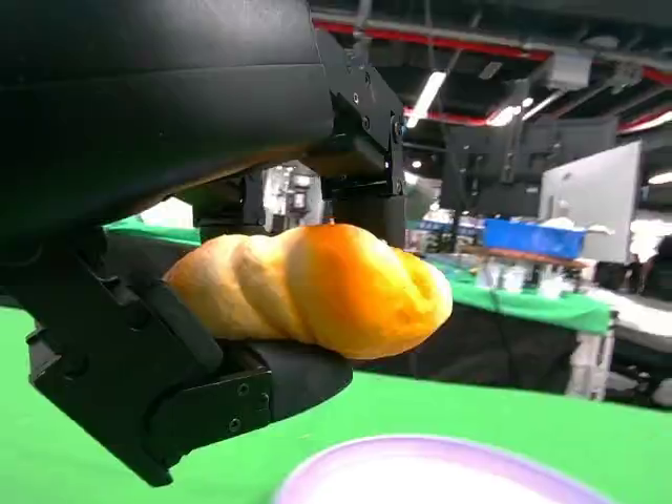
Operator: If I'm looking through this camera, how far away is the blue crate? Answer 'null' if you can't see it.
Robot: 3.3 ft
Operator: How far does the spot at (580,45) lie from the point of view of this shot?
Robot: 13.4 ft
Operator: Depth-wise, which is further back, the spot at (369,483) or the spot at (591,428)?
Robot: The spot at (591,428)
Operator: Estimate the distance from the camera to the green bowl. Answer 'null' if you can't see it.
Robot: null
